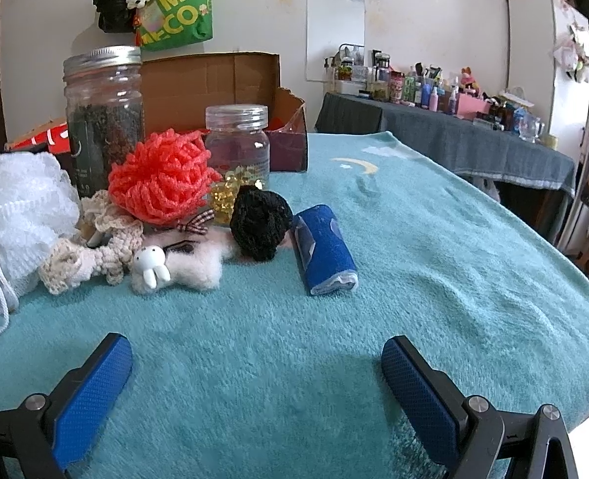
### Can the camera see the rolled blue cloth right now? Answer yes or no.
yes

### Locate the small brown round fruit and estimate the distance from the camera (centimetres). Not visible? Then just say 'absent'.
absent

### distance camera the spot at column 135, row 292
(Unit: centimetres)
13.6 cm

